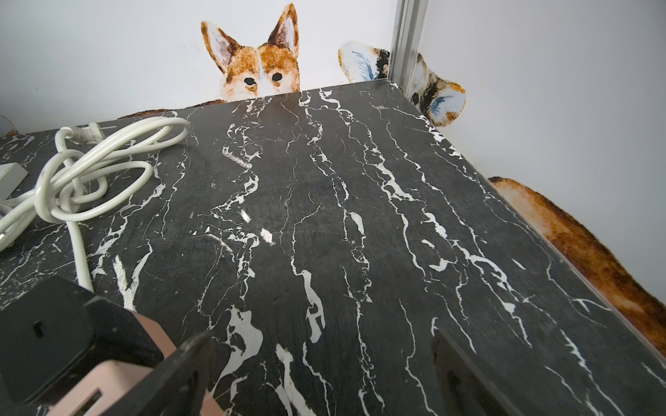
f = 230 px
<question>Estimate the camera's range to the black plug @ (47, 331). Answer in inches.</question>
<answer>3.6 in</answer>
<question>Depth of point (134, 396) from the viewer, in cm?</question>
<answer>6.2 cm</answer>
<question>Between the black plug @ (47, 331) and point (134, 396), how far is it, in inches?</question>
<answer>2.6 in</answer>
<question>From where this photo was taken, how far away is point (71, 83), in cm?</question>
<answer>35.2 cm</answer>
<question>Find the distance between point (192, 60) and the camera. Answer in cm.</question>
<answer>36.5 cm</answer>
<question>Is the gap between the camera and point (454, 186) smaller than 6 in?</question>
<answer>no</answer>
